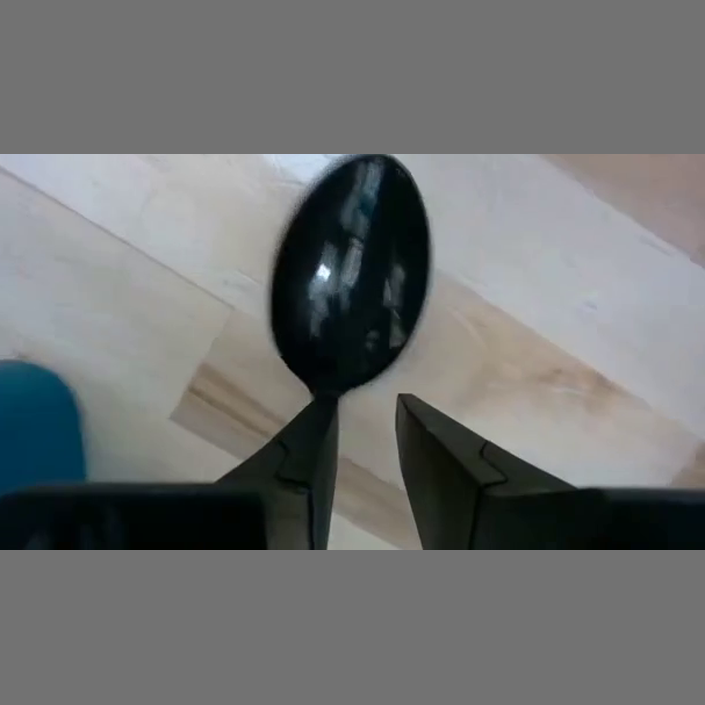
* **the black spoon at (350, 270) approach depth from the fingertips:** 7 mm.
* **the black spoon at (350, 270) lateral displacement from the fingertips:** 6 mm left.
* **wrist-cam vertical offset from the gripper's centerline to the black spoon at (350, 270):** 38 mm up.
